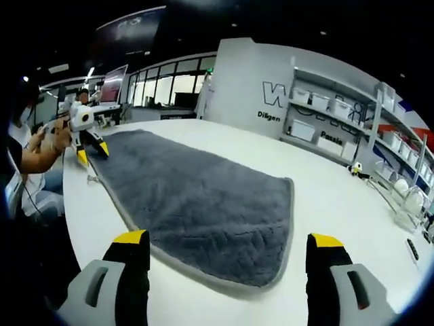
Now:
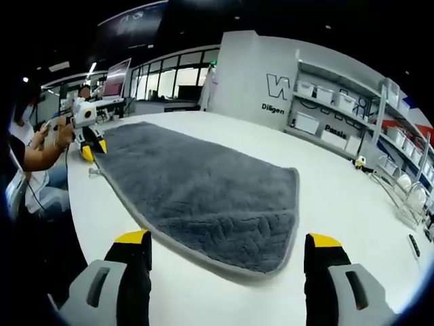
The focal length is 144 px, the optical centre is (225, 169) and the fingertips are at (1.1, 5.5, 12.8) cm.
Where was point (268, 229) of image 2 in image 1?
[262, 242]
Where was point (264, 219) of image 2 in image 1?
[258, 233]
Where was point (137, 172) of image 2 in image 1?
[132, 182]
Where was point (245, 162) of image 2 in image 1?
[240, 173]
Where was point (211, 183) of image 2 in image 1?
[205, 194]
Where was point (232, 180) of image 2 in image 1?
[226, 192]
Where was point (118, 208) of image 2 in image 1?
[114, 217]
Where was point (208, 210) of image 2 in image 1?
[202, 223]
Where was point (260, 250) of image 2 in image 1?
[255, 264]
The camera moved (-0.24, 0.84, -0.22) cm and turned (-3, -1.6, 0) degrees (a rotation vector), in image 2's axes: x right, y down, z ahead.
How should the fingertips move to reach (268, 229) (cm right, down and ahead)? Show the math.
Same point in image 1: (262, 242)
Lens distortion: too large to triangulate
Depth by eye ≈ 17.3 cm
Right of the camera ≈ 5.7 cm
Down from the camera ≈ 7.9 cm
From the fingertips = (right, down, depth) - fingertips = (5.7, 7.9, 17.3) - (1.1, 5.5, 12.8) = (4.6, 2.4, 4.5) cm
Between the fingers? no
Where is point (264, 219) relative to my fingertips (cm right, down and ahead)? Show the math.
Same point in image 1: (258, 233)
Lens distortion: small
Without the rotation = (258, 233) rotated by (3, 1.6, 0) degrees = (262, 225)
Disparity in y = 225 - 219 = 6 px, too small to triangulate
Depth by eye ≈ 18.3 cm
Right of the camera ≈ 5.3 cm
Down from the camera ≈ 6.8 cm
From the fingertips = (right, down, depth) - fingertips = (5.3, 6.8, 18.3) - (1.1, 5.5, 12.8) = (4.2, 1.3, 5.5) cm
Between the fingers? no
